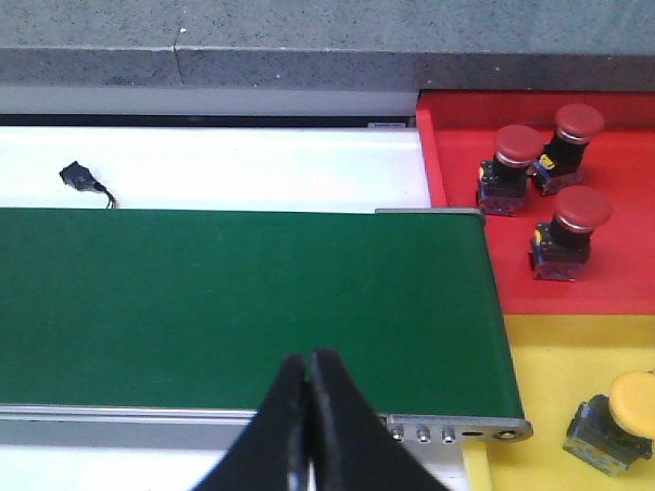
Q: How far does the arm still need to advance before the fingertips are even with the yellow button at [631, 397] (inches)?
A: 6
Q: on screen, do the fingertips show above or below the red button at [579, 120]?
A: below
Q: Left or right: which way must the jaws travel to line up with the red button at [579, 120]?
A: right
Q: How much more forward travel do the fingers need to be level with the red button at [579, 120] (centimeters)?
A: 35
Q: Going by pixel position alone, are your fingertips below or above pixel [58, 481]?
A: above
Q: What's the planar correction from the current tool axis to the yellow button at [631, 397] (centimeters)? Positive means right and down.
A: [+17, +11]
